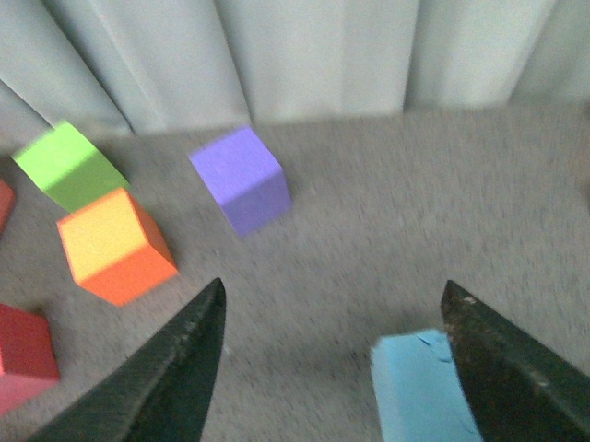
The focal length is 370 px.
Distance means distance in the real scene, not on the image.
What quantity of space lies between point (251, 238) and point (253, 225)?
0.014 meters

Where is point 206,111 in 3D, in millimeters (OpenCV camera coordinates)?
(-94, -122, 392)

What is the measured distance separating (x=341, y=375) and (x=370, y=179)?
0.185 meters

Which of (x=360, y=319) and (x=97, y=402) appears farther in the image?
(x=360, y=319)

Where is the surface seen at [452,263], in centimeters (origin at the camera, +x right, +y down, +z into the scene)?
(13.5, 3.2, 31.4)

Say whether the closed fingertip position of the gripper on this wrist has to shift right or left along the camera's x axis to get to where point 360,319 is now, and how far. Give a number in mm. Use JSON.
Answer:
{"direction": "right", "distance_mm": 44}

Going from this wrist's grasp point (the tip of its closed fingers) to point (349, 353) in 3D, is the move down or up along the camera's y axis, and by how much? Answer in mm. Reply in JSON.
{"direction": "down", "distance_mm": 80}

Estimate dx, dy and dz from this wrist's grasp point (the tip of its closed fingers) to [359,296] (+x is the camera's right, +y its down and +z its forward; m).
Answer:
(0.044, 0.040, 0.205)

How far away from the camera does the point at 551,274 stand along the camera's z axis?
30.1 centimetres

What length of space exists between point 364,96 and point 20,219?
1.240ft

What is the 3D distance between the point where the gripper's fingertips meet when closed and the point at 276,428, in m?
0.209

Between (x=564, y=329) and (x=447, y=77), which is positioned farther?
(x=447, y=77)

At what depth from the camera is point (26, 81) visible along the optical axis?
0.361 meters

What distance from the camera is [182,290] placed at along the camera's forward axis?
32.1 cm

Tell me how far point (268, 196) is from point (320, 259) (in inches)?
2.82

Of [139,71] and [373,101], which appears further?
[373,101]

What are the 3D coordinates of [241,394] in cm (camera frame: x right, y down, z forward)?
(-4.0, 12.8, 27.8)

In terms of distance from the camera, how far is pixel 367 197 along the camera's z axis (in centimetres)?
35.3

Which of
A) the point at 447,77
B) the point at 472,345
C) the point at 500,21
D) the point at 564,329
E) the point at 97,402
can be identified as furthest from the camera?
the point at 447,77

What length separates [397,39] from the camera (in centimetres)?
32.4

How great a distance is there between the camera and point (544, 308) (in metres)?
0.288

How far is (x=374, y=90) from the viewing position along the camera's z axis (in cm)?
37.3

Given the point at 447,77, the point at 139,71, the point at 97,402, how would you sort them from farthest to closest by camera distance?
the point at 447,77 → the point at 139,71 → the point at 97,402

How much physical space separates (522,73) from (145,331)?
423mm

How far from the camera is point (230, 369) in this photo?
11.31 inches

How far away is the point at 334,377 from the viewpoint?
278mm

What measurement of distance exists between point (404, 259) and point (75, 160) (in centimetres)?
30.7
